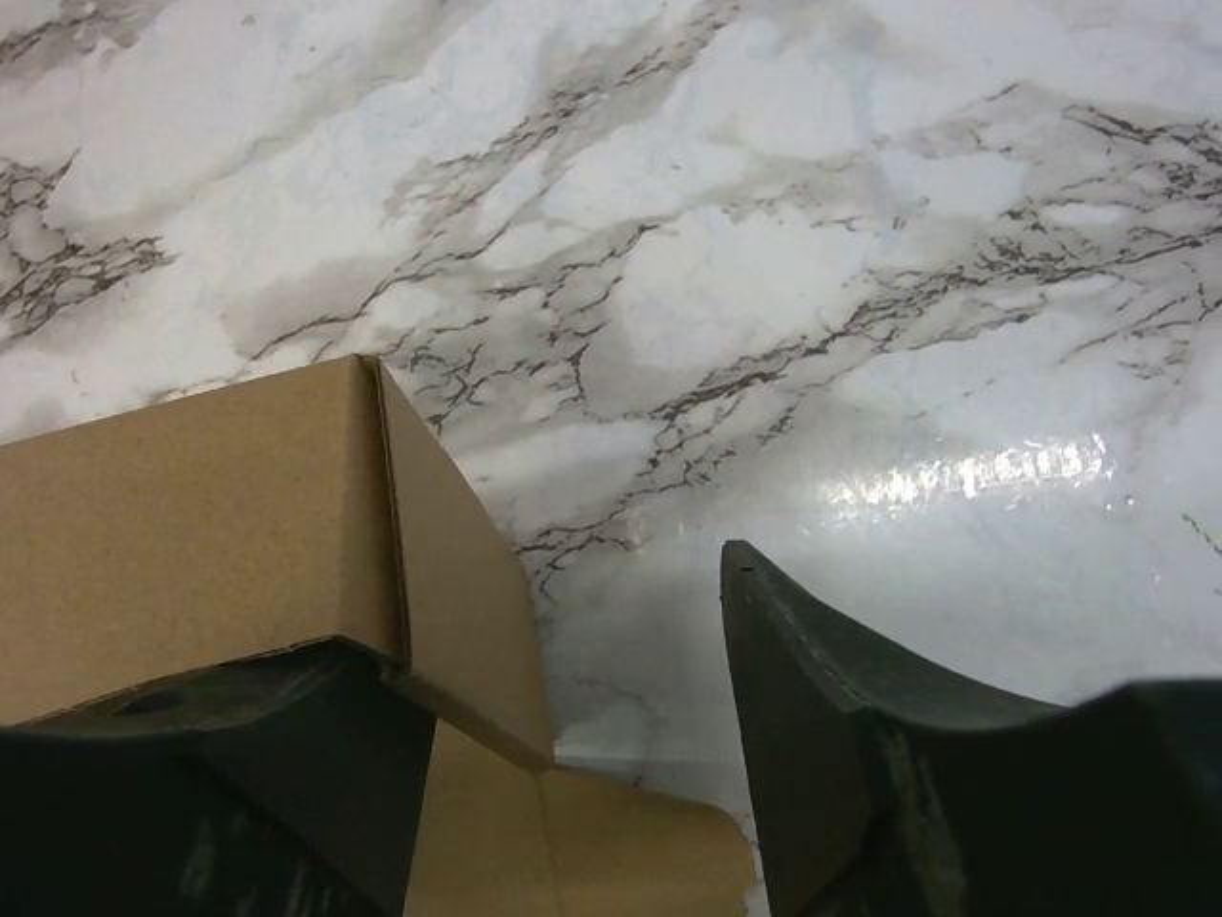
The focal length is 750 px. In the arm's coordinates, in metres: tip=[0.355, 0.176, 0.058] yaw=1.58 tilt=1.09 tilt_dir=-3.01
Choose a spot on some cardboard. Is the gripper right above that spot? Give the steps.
Cardboard: pixel (273, 514)
Spot straight below the gripper: (629, 573)
Error right in the picture ≈ -0.027 m
Error up in the picture ≈ 0.002 m
Picture right, in the arm's axes = (cos(yaw), sin(yaw)) = (cos(1.58), sin(1.58)) = (-0.009, 1.000)
Picture up, in the arm's axes = (-sin(yaw), cos(yaw)) = (-1.000, -0.009)
Move = error right × picture right + error up × picture up = -0.027 × (-0.009, 1.000) + 0.002 × (-1.000, -0.009) = (-0.002, -0.027) m
New position = tip + move = (0.355, 0.176) + (-0.002, -0.027) = (0.353, 0.149) m
Length of the move = √((-0.002)² + (-0.027)²) = 0.027 m
Lined up (within 0.02 m)? 0.027 ≥ 0.02, so no
